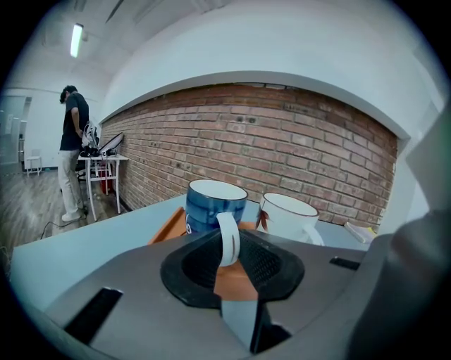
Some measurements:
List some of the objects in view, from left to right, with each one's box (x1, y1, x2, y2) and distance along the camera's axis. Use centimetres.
- blue mug: [185, 180, 247, 266]; 9.0 cm
- white mug: [256, 193, 324, 245]; 10.0 cm

